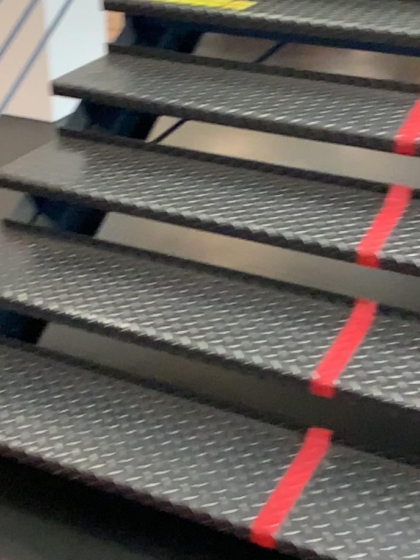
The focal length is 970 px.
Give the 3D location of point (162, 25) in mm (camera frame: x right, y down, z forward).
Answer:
(-143, -766, 2907)

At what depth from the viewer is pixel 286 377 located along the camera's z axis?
90.2 inches

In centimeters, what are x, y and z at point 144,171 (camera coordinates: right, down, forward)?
(-18, -29, 258)

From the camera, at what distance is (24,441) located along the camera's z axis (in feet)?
6.98

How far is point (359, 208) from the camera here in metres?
2.45

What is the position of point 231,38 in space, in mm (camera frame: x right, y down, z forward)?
(61, -701, 2818)

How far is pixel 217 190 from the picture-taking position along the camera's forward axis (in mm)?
2482

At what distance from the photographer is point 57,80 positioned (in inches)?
109

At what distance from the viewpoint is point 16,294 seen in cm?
236

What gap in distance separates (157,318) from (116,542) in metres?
0.51

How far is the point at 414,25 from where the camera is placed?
2724 mm

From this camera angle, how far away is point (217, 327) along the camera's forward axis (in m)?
2.20

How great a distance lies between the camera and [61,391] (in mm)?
2274
